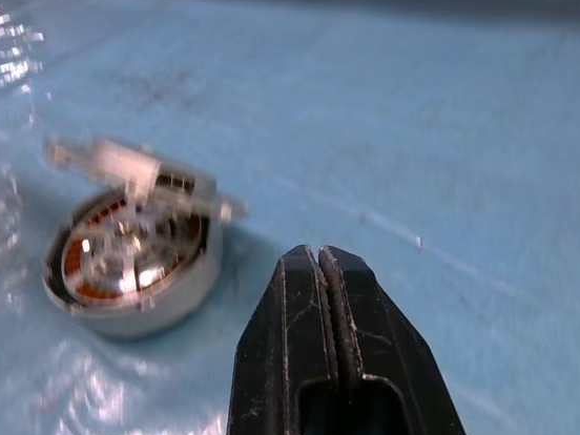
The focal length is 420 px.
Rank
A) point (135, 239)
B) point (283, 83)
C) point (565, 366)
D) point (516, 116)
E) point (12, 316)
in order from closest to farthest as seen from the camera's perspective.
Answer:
point (565, 366) → point (135, 239) → point (12, 316) → point (516, 116) → point (283, 83)

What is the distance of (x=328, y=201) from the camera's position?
248 mm

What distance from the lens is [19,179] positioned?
309 mm

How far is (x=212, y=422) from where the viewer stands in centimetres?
17.6

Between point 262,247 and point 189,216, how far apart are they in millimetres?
46

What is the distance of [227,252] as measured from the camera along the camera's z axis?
23.0 cm

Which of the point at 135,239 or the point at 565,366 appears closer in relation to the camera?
the point at 565,366

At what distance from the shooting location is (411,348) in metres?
0.068

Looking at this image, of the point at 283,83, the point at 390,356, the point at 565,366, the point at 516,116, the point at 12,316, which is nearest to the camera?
the point at 390,356

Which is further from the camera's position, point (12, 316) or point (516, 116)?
point (516, 116)

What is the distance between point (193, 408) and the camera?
181 mm

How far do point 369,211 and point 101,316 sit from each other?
149 millimetres

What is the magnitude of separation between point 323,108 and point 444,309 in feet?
0.572

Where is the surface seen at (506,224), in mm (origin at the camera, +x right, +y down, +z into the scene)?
(112, 4, 221)

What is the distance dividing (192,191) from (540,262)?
16.8 cm

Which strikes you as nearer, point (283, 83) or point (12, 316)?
point (12, 316)

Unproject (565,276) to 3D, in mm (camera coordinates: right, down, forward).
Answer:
(126, 27, 197)

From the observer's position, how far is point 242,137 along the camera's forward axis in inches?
11.80

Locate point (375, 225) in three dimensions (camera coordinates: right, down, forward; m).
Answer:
(0.047, 0.005, 0.231)

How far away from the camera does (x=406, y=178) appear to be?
0.252 meters

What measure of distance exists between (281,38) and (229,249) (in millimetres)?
248

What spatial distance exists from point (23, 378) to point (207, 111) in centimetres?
21.9

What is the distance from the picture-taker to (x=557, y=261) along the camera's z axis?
0.203 m
